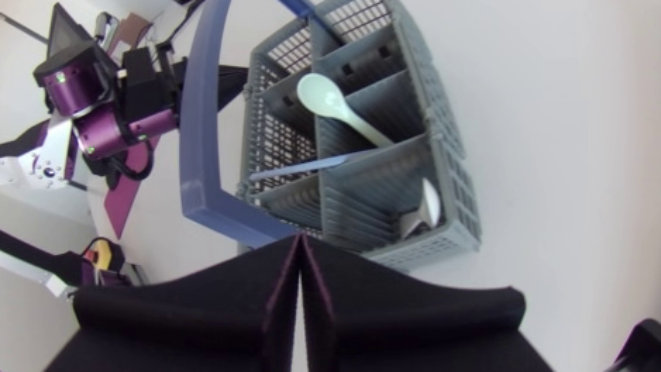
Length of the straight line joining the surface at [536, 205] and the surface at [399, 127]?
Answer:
13.0 centimetres
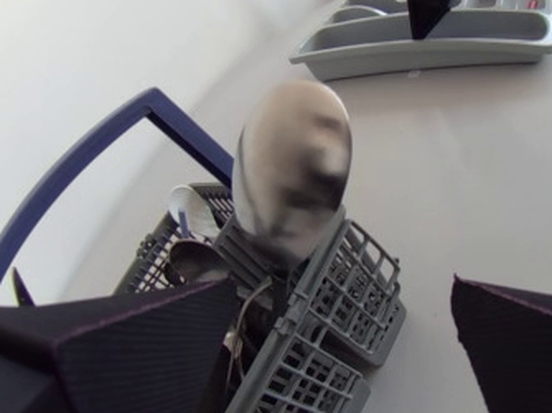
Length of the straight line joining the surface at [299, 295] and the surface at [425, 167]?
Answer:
21.2 centimetres
